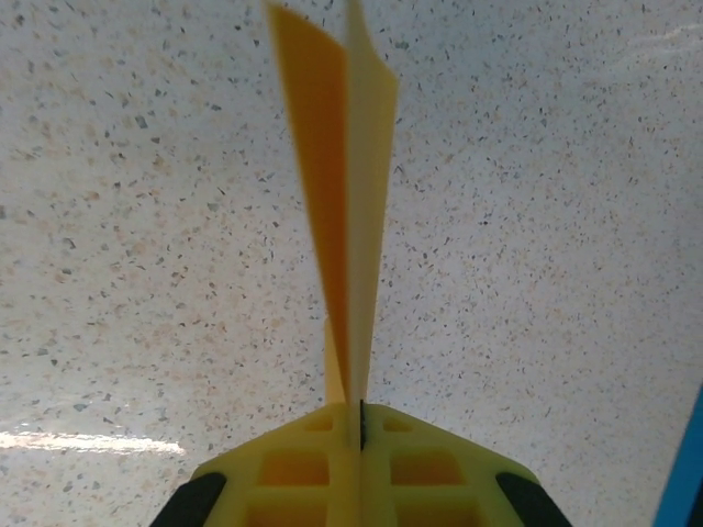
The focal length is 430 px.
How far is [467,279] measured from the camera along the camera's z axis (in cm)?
24.5

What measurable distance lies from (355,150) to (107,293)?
0.119 metres

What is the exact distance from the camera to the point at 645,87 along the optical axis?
28.2 centimetres

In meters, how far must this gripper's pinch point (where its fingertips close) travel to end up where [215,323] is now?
0.112

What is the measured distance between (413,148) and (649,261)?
0.751ft

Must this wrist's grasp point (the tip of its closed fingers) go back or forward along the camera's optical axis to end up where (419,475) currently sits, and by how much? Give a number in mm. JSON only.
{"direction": "back", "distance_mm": 22}

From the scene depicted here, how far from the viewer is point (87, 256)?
16.0cm

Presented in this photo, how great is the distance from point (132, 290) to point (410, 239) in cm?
13.0

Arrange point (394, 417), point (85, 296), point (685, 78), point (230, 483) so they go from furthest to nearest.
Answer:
1. point (685, 78)
2. point (85, 296)
3. point (394, 417)
4. point (230, 483)

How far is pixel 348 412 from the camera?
0.084 metres

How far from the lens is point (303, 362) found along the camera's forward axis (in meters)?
0.209

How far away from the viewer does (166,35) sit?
6.22 inches

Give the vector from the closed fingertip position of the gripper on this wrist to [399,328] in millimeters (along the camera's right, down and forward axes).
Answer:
(23, -2, 137)

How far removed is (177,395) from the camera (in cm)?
18.5

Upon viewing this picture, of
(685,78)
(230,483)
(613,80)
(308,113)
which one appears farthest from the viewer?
(685,78)

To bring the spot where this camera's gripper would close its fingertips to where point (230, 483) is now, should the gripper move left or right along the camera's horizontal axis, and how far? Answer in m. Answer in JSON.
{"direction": "left", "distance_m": 0.019}

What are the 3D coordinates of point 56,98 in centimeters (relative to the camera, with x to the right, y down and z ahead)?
(-10.3, -5.9, 14.7)

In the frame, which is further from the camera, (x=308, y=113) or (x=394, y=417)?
(x=308, y=113)

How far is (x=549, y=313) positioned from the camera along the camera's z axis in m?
0.282

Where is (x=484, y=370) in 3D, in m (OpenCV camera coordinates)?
(0.081, 0.063, 0.264)

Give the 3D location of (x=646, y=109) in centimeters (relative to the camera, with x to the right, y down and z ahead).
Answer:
(19.7, -10.7, 28.6)

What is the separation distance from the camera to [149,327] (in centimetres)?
17.5

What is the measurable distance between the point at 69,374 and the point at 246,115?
0.124m

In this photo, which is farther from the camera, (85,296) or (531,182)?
(531,182)

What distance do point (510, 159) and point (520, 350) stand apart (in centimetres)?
12.1

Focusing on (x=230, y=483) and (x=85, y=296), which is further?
(x=85, y=296)

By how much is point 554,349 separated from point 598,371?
0.191 feet
